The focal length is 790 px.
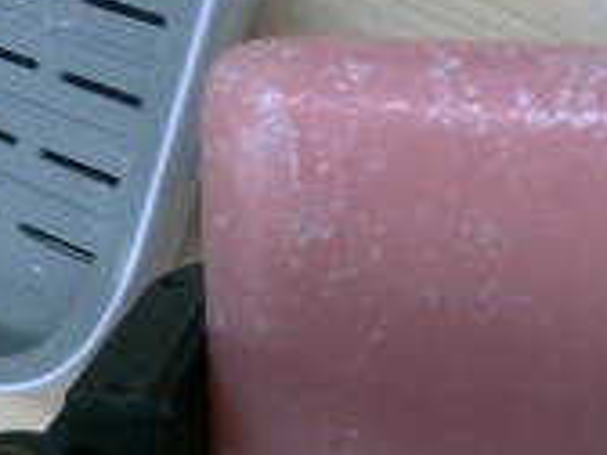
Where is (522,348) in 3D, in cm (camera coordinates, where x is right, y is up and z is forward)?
(2.1, -1.2, 7.3)

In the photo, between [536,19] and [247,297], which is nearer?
[247,297]

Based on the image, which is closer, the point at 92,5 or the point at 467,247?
the point at 467,247

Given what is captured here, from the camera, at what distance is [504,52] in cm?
7.3

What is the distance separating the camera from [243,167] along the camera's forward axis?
74 mm

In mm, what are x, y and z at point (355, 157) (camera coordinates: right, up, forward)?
(5, 6, 72)

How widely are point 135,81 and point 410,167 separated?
10.7 centimetres

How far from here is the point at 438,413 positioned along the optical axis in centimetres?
7.6

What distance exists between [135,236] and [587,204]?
93 mm

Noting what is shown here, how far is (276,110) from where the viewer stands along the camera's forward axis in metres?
0.072

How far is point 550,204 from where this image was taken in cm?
7.0

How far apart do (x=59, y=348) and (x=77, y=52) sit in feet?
0.205

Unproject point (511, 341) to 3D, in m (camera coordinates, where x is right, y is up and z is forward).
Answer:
(0.020, -0.011, 0.073)

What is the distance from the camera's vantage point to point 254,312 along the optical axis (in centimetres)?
7.7

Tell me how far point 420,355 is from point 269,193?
0.070 ft

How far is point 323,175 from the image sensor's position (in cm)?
7.3

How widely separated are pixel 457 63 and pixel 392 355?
0.093 feet

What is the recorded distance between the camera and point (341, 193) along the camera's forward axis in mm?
73

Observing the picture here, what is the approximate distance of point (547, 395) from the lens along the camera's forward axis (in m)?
0.074
